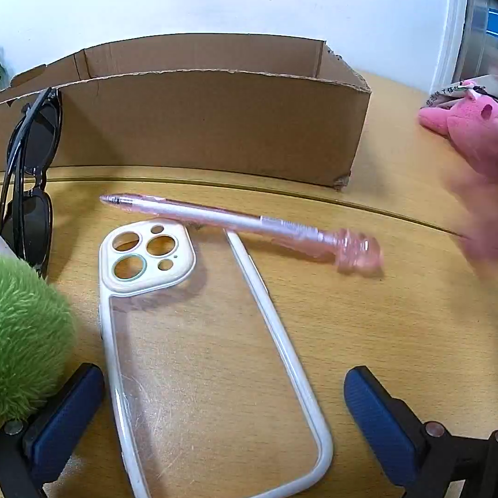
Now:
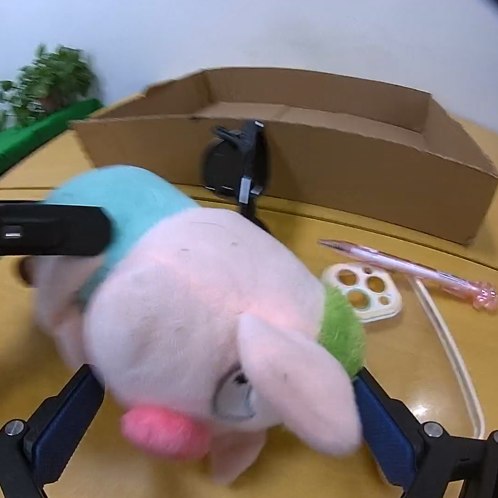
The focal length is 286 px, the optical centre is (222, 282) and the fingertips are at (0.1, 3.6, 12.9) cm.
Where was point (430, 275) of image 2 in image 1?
[249, 223]
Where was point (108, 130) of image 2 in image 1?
out of view
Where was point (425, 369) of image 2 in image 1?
[232, 357]
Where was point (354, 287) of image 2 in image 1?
[129, 253]
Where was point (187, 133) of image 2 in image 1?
[11, 119]
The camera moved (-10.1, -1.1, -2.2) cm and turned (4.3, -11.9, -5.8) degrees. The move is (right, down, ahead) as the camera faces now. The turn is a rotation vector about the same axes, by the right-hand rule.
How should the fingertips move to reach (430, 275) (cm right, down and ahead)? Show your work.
Same point in image 1: (249, 223)
Lens distortion: too large to triangulate
Estimated depth ≈ 16.0 cm
Right of the camera ≈ 14.5 cm
Down from the camera ≈ -0.5 cm
From the fingertips = (right, down, depth) - fingertips = (14.5, -0.5, 16.0) - (0.1, 3.6, 12.9) = (14.4, -4.1, 3.1) cm
Between the fingers? no
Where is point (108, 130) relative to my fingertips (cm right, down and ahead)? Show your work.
Same point in image 1: out of view, so can't triangulate
Estimated depth ≈ 25.6 cm
Right of the camera ≈ -12.1 cm
Down from the camera ≈ -16.3 cm
From the fingertips = (right, down, depth) - fingertips = (-12.1, -16.3, 25.6) - (0.1, 3.6, 12.9) = (-12.2, -19.9, 12.7) cm
Between the fingers? no
